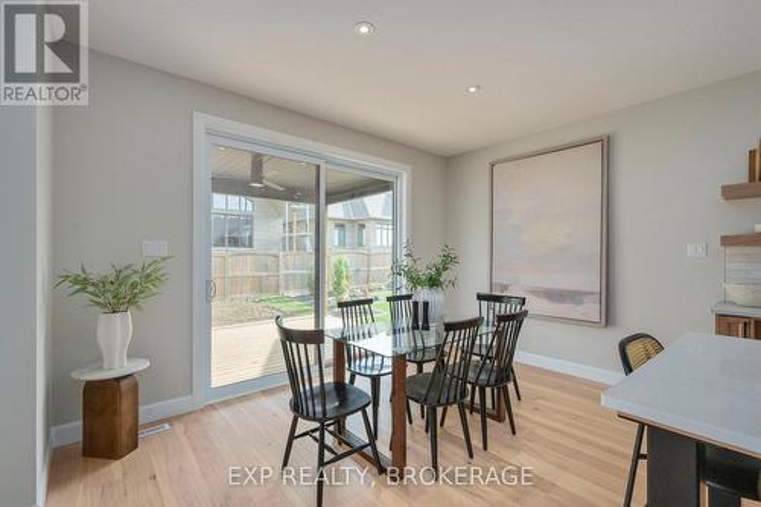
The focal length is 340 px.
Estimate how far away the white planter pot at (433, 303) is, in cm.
281.4
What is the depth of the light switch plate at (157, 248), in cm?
273.8
